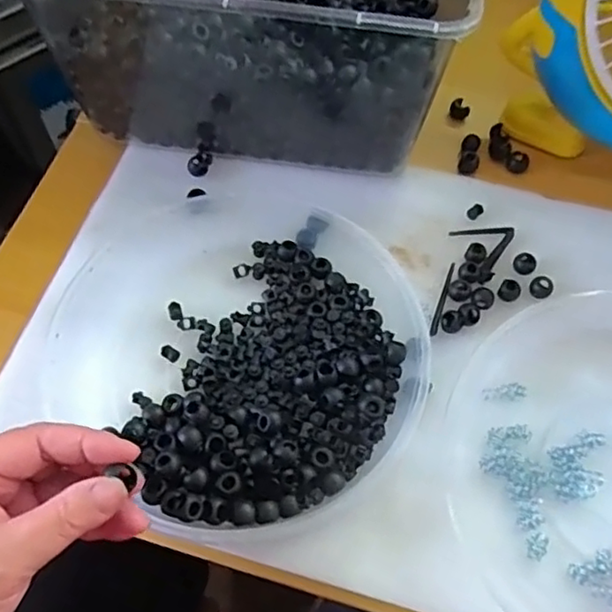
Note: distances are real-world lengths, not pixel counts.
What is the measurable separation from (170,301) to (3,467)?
0.178 m

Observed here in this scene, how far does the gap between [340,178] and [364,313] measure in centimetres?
13.1

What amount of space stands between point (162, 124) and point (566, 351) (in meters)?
0.346

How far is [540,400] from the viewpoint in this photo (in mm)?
398

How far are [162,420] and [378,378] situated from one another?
0.138m

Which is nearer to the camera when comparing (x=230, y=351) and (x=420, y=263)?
(x=230, y=351)

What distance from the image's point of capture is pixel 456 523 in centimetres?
36.1

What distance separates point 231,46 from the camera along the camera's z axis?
1.425ft

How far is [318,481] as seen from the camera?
0.351 metres

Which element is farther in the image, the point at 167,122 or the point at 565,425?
the point at 167,122

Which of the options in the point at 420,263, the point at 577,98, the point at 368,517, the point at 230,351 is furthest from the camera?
the point at 577,98

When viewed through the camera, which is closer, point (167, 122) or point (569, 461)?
point (569, 461)

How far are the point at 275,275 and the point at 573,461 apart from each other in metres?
0.229

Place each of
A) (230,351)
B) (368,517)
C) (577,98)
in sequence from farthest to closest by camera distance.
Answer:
(577,98) → (230,351) → (368,517)

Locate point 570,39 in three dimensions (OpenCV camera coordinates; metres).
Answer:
(0.198, -0.199, 0.474)

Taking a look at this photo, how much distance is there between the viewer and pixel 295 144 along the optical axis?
1.595 ft

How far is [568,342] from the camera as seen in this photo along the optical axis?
0.419m

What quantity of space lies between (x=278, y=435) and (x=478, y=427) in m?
0.127

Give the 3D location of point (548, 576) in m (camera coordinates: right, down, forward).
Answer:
(0.139, 0.155, 0.347)

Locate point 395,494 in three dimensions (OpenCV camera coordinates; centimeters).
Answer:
(5.3, 11.3, 36.5)

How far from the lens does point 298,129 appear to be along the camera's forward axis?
47.3cm

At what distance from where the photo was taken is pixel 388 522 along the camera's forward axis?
0.360 metres

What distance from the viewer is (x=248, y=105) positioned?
18.04 inches
